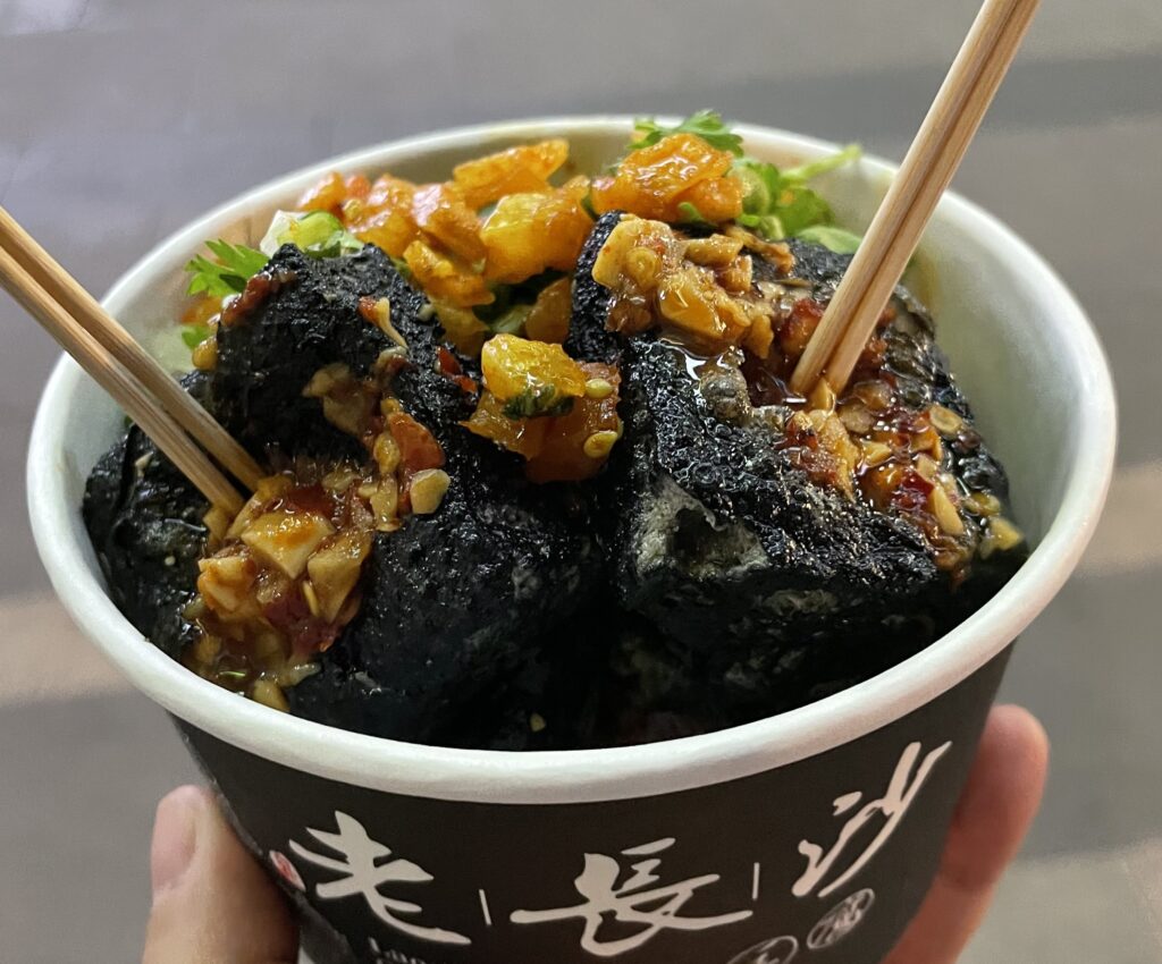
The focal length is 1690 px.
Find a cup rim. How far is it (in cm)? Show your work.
Location: (572, 766)
Endpoints: (51, 578), (1093, 530)
Size in pixels = sqrt((1093 - 51)^2 + (578 - 530)^2) = 1043 px
Real size ≈ 11.2 cm
Depth = focal length * real size / size in pixels = 1690 * 11.2 / 1043 = 18.1 cm
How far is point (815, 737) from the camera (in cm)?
17.4
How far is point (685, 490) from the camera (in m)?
0.186
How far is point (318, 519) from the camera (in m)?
0.196
